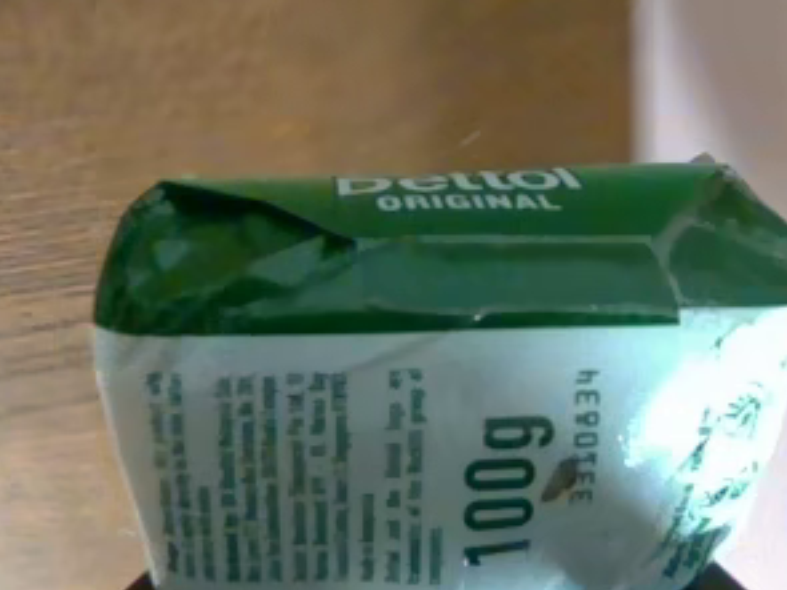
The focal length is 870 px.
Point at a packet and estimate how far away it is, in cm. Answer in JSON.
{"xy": [452, 369], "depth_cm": 5.8}
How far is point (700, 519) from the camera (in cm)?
6.7
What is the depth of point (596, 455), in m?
0.063
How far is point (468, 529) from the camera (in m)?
0.064
